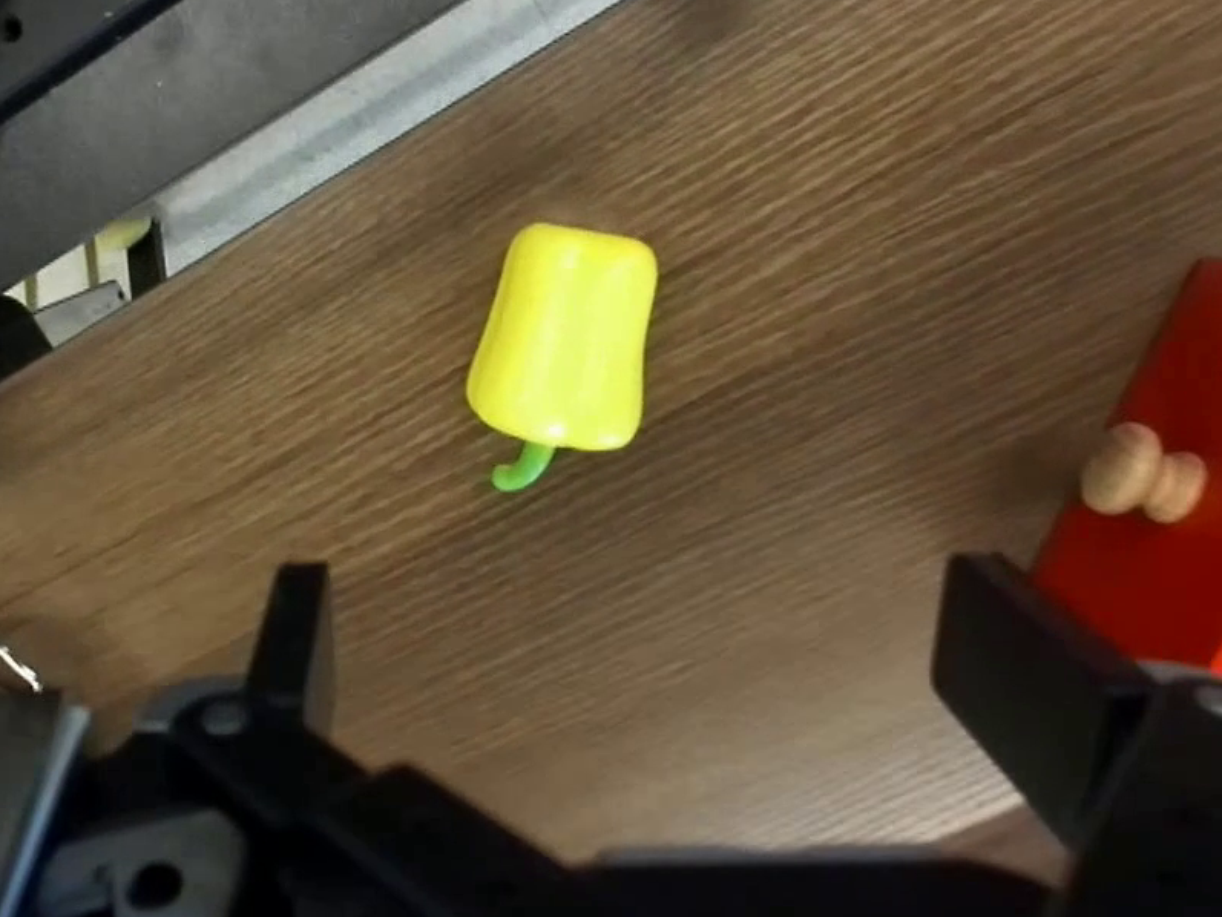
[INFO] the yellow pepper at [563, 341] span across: 47 millimeters
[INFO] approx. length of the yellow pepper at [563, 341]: 73 millimeters
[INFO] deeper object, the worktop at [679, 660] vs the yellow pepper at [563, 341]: the worktop
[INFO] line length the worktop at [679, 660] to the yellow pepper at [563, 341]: 120 millimeters
